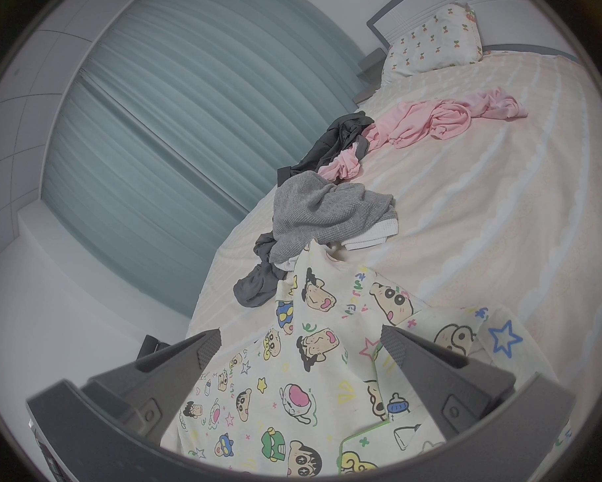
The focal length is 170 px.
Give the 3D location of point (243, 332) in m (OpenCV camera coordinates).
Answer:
(-0.122, 0.193, 0.322)

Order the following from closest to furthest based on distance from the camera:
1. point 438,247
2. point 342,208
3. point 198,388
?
1. point 438,247
2. point 342,208
3. point 198,388

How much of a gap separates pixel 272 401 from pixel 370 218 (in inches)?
10.92

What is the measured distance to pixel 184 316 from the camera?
73.69 inches

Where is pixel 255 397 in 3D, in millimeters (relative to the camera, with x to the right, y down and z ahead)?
(-66, 226, 186)

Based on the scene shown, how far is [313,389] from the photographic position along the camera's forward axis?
0.150m

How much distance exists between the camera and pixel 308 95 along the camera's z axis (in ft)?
3.537

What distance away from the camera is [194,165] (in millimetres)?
1150

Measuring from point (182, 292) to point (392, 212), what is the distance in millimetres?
2230

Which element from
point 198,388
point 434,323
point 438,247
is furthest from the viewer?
point 198,388

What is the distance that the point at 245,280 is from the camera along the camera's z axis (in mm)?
366

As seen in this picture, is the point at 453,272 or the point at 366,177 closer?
the point at 453,272

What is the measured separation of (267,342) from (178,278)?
1914 millimetres

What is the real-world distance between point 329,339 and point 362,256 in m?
0.115

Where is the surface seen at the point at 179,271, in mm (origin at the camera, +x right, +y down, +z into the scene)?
(-1306, 317, 1580)

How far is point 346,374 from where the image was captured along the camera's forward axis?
0.453 ft

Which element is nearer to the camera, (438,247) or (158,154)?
(438,247)

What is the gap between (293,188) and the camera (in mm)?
311

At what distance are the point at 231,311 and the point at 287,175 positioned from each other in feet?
1.300

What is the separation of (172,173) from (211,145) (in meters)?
0.409

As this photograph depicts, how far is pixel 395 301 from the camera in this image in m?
0.149

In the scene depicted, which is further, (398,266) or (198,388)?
(198,388)

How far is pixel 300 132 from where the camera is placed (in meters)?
1.208
